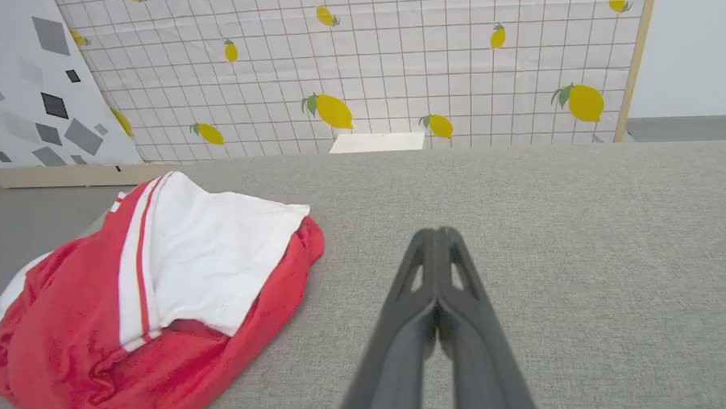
Does the camera see the spot at [547, 113] from a shorter distance than the garment at [147, 300]? Return a boolean.
Answer: false
Does the camera see the spot at [347, 95] from a shorter distance than the spot at [616, 347]? Return a boolean.
Answer: false
Does the camera see the spot at [70, 210] from a shorter distance than the spot at [673, 194]? Return a boolean.
Answer: false
Does the camera see the spot at [379, 60] from a shorter distance than the spot at [151, 361]? Return a boolean.
Answer: false
Distance, the garment at [147, 300] to the spot at [70, 210]?
Answer: 1202 mm
